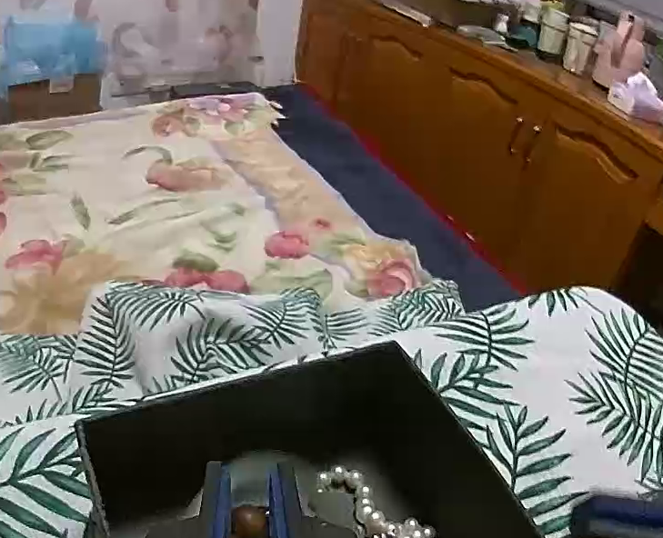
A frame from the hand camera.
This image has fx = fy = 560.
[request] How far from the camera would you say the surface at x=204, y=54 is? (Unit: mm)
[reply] Roughly 1934 mm from the viewpoint.
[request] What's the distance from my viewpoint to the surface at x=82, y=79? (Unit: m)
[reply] Roughly 1.585 m.
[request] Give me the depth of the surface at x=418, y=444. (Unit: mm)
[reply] Depth: 212 mm.
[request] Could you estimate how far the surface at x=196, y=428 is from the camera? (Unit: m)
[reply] Around 0.185 m.
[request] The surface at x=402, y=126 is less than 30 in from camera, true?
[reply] nope
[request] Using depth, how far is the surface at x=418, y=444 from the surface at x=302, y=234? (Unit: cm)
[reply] About 71.8 cm, straight-line.
